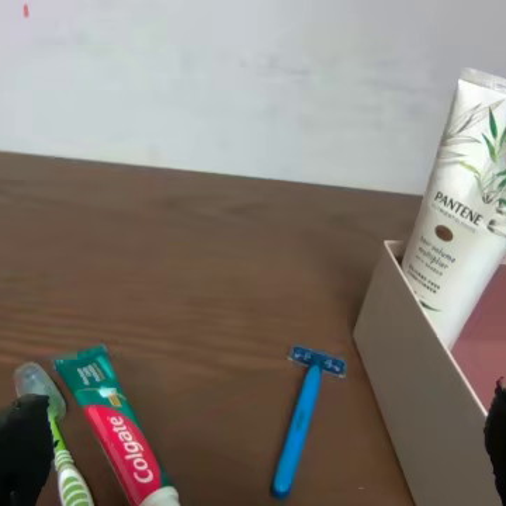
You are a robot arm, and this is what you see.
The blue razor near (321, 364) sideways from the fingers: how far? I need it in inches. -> right 1.7 in
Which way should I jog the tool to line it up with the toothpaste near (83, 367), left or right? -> left
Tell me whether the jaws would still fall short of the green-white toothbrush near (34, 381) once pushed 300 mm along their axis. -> no
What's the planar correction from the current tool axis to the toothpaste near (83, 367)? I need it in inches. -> left 4.4 in, down 4.7 in
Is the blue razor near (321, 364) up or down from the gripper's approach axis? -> down
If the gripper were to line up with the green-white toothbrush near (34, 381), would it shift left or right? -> left
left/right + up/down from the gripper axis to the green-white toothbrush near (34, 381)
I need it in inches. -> left 5.1 in, down 4.2 in
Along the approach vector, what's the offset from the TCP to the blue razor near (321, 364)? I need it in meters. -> about 0.193 m
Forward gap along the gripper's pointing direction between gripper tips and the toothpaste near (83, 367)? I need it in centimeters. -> about 15.7 cm
